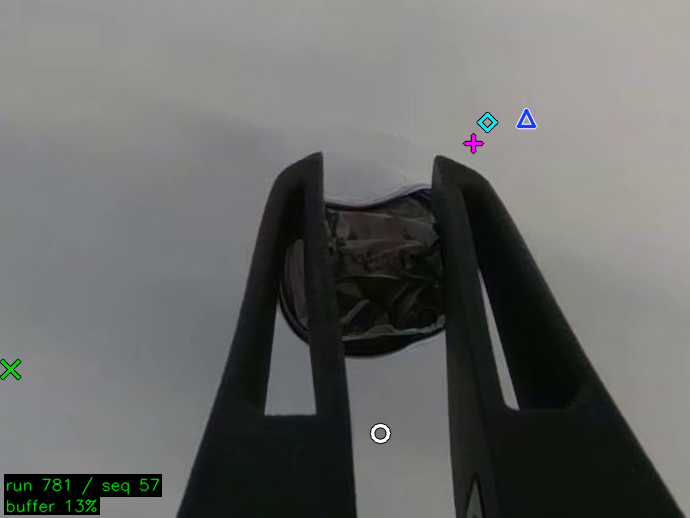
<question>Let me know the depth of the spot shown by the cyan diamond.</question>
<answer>~15.4 centimetres</answer>
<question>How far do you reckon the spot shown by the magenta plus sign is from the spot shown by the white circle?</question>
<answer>~6.9 centimetres</answer>
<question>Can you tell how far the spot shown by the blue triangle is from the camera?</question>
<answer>~15.3 centimetres</answer>
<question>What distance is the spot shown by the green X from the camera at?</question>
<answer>~17.2 centimetres</answer>
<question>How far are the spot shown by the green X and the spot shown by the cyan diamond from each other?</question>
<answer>~12.3 centimetres</answer>
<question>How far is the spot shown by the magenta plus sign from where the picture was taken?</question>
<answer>~15.5 centimetres</answer>
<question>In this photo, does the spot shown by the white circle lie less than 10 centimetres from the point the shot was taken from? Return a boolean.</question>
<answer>false</answer>
